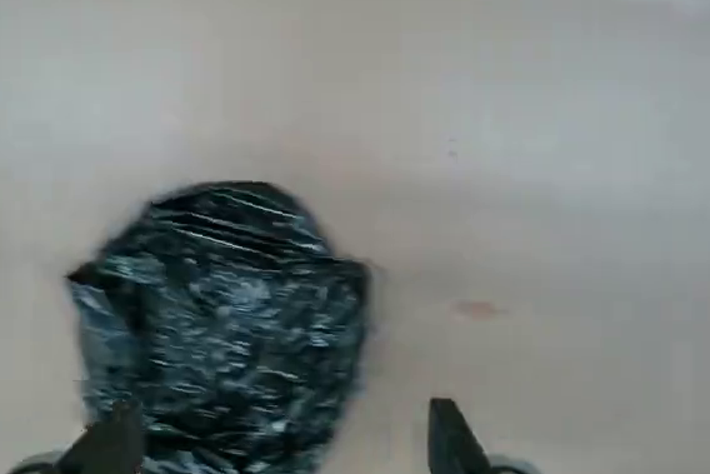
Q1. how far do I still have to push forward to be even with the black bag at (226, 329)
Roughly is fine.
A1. Approx. 399 millimetres.

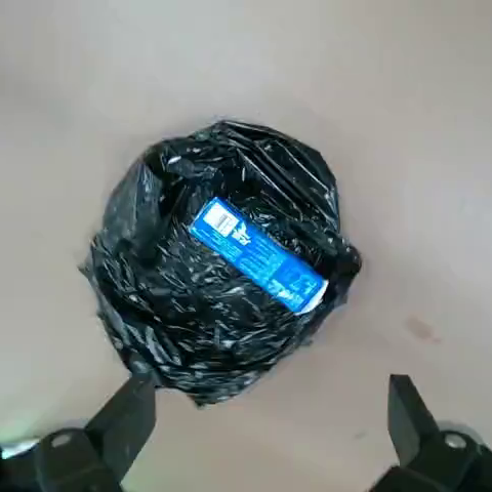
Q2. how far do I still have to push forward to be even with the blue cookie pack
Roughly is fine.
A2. Approx. 336 millimetres.

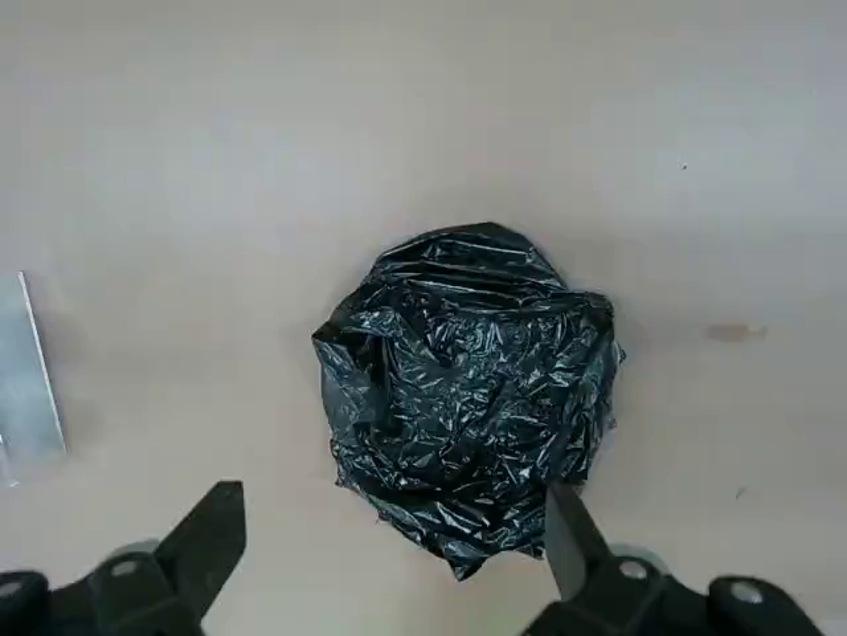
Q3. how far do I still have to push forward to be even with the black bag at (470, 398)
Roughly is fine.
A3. Approx. 436 millimetres.

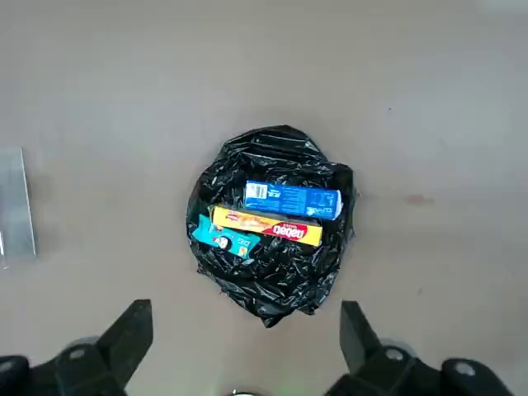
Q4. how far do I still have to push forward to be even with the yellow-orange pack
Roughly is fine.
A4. Approx. 422 millimetres.

